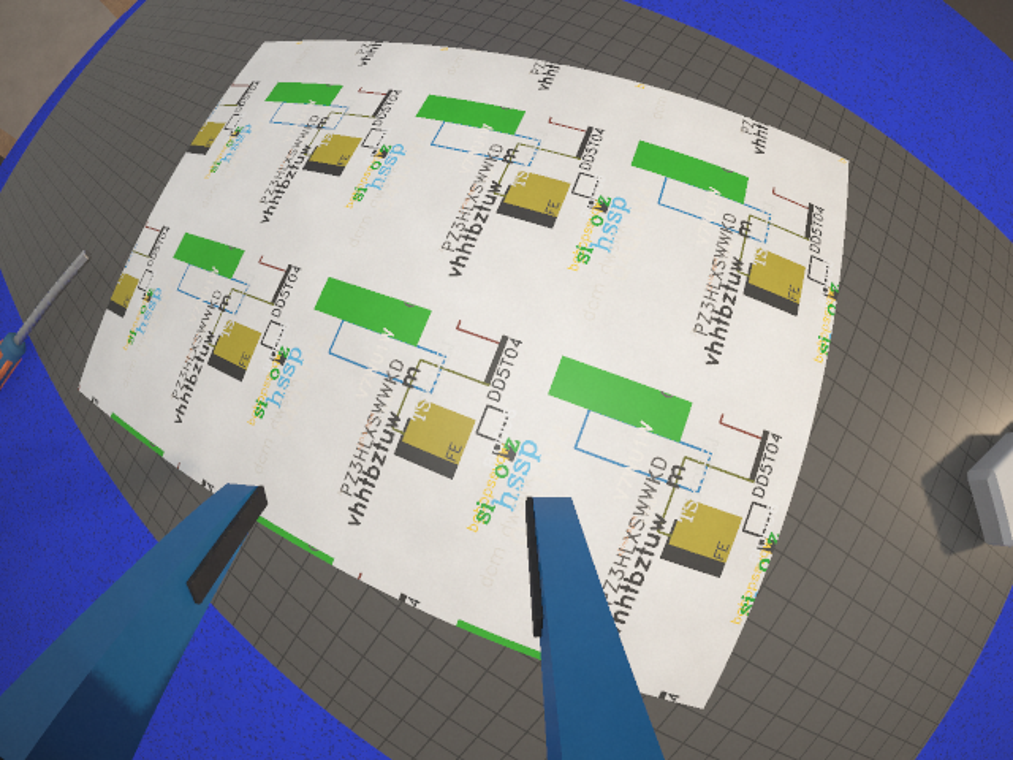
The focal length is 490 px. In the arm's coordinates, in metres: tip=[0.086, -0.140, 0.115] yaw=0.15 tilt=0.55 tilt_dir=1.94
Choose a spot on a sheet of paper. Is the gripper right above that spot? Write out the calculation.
Sheet of paper: at (489, 331)
Spot straight below the gripper: (459, 492)
Gap right in the picture ≈ 0.010 m
Gap up in the picture ≈ 0.050 m
Picture right, in the arm's axes = (cos(yaw), sin(yaw)) = (cos(0.15), sin(0.15)) = (0.989, 0.149)
Picture up, in the arm's axes = (-sin(yaw), cos(yaw)) = (-0.149, 0.989)
Move = gap right × picture right + gap up × picture up = 0.010 × (0.989, 0.149) + 0.050 × (-0.149, 0.989) = (0.002, 0.051) m
Target = tip + move = (0.086, -0.140) + (0.002, 0.051) = (0.088, -0.089) m
Length of the move = √(0.002² + 0.051²) = 0.051 m
Lined up (within 0.02 m)? 0.051 ≥ 0.02, so no
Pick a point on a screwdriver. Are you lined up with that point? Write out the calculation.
Screwdriver: at (15, 342)
Spot straight below the gripper: (459, 492)
Gap right in the picture ≈ -0.268 m
Gap up in the picture ≈ 0.061 m
Picture right, in the arm's axes = (cos(yaw), sin(yaw)) = (cos(0.15), sin(0.15)) = (0.989, 0.149)
Picture up, in the arm's axes = (-sin(yaw), cos(yaw)) = (-0.149, 0.989)
Move = gap right × picture right + gap up × picture up = -0.268 × (0.989, 0.149) + 0.061 × (-0.149, 0.989) = (-0.274, 0.020) m
Target = tip + move = (0.086, -0.140) + (-0.274, 0.020) = (-0.188, -0.120) m
Length of the move = √((-0.274)² + 0.020²) = 0.275 m
Lined up (within 0.02 m)? 0.275 ≥ 0.02, so no
